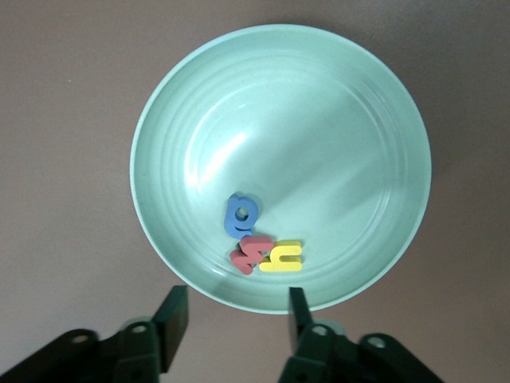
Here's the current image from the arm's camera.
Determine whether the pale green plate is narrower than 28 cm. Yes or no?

yes

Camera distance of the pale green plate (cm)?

about 21.1 cm

